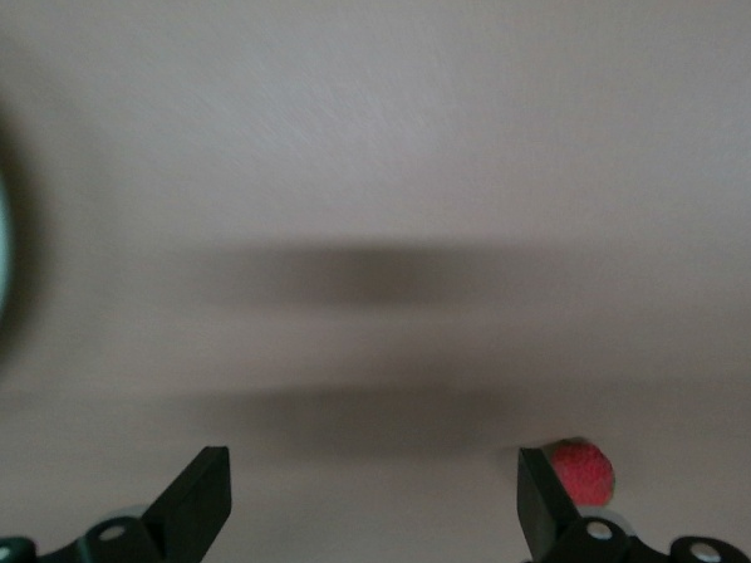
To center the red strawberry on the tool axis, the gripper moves 4 inches right and 2 inches down.
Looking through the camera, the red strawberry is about 9 inches away.
